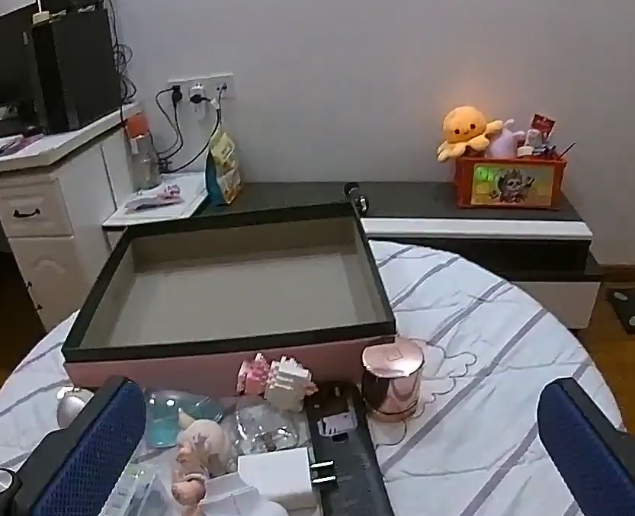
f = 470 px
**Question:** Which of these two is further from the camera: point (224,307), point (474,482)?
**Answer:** Between point (224,307) and point (474,482), the one lying at greater depth is point (224,307).

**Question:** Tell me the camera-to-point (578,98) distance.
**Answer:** Measured from the camera, point (578,98) is 130.6 cm away.

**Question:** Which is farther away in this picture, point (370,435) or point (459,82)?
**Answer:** Out of point (370,435) and point (459,82), the one further from the camera is point (459,82).

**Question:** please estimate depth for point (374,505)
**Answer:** The estimated depth of point (374,505) from the camera is 26.6 cm.

